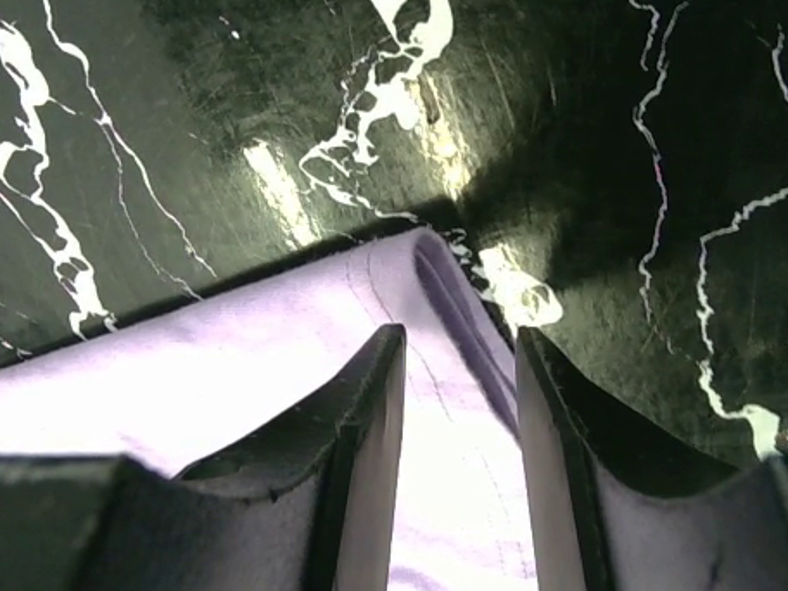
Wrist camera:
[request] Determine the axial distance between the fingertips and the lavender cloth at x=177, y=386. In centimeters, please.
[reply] Approximately 1.9 cm.
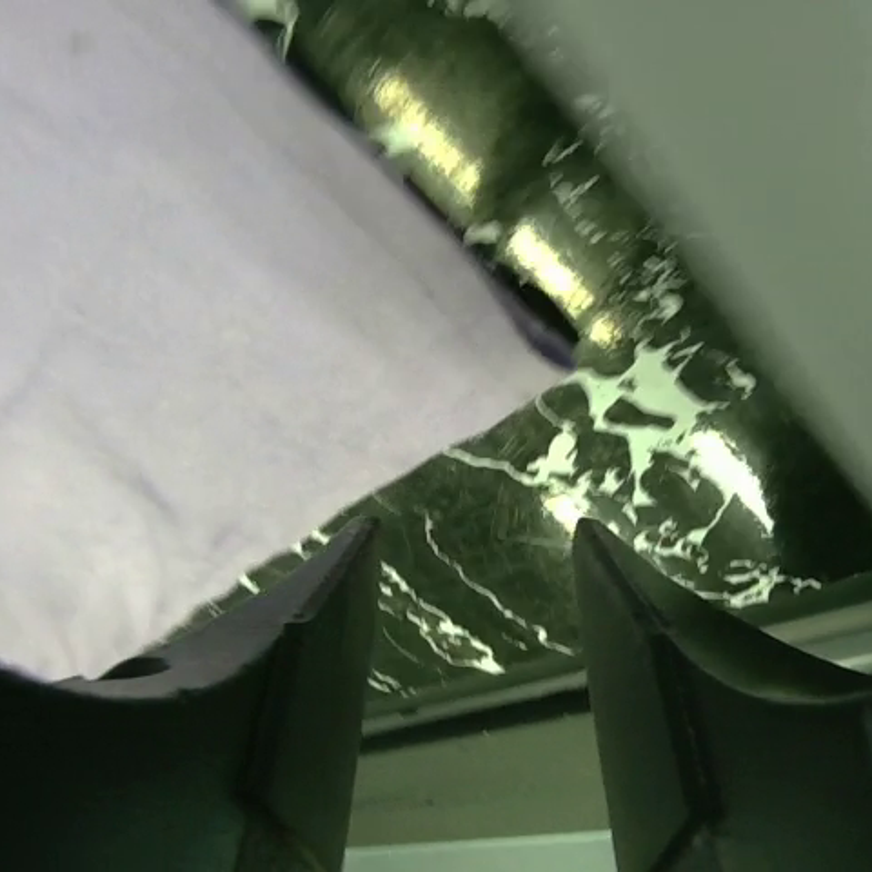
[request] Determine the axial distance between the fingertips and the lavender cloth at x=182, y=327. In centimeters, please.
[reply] Approximately 6.6 cm.
